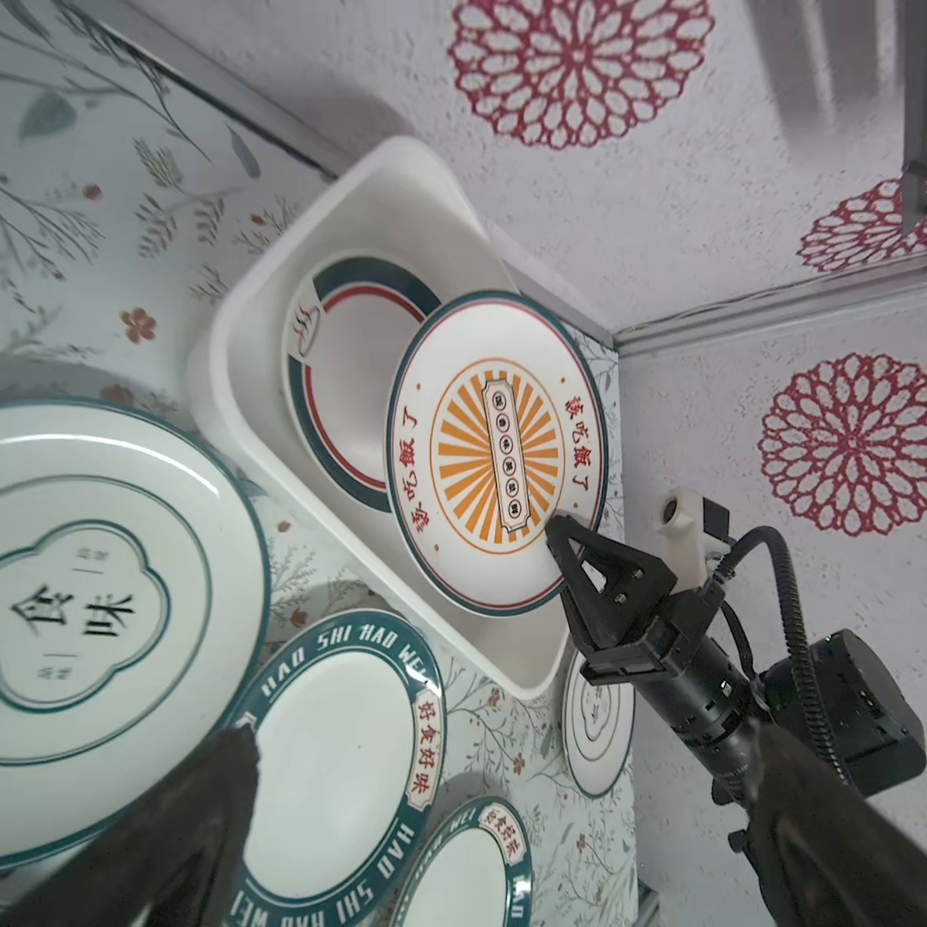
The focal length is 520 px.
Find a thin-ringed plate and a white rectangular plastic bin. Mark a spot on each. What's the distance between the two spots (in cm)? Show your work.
Thin-ringed plate: at (361, 307), depth ≈ 35.7 cm
White rectangular plastic bin: at (397, 207), depth ≈ 36.1 cm
Gap in the image plane ≈ 7.0 cm
Depth gap = 36.1 − 35.7 = 0.4 cm
Total distance = √(gap in the image plane² + depth gap²) = √(7.0² + 0.4²) = 7.0 cm
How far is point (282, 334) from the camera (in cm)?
30.7
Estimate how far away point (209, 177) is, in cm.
30.9
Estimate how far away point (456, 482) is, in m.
0.28
